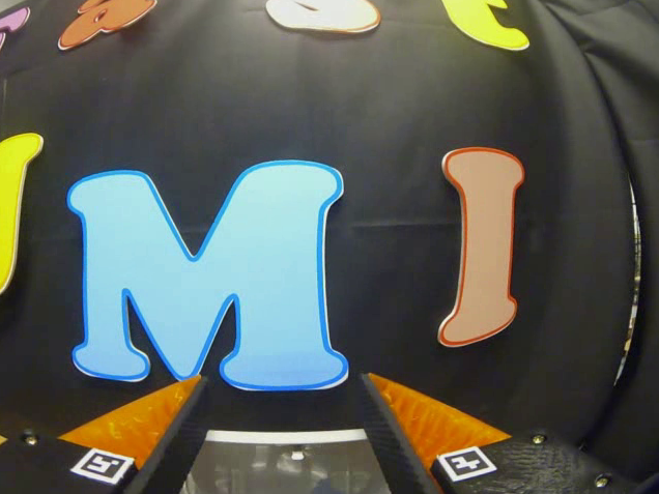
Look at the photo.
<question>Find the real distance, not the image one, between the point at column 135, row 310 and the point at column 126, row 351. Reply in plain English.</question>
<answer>A string stretched from the point at column 135, row 310 to the point at column 126, row 351 would measure 66 mm.</answer>
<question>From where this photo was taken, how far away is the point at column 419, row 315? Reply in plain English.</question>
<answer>Relative to the camera, the point at column 419, row 315 sits at a depth of 394 mm.</answer>
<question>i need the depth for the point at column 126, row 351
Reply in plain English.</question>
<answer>The point at column 126, row 351 appears at a camera distance of 331 mm.</answer>
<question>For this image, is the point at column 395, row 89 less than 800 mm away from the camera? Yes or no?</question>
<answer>Yes</answer>
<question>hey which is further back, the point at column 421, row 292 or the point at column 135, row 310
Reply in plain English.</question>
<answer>In this photo, of the point at column 421, row 292 and the point at column 135, row 310, the more distant one is the point at column 421, row 292.</answer>
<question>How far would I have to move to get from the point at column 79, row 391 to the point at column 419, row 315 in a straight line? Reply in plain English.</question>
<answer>The straight-line distance between the point at column 79, row 391 and the point at column 419, row 315 is 489 mm.</answer>
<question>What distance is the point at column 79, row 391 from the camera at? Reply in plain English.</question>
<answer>The depth of the point at column 79, row 391 is 325 mm.</answer>
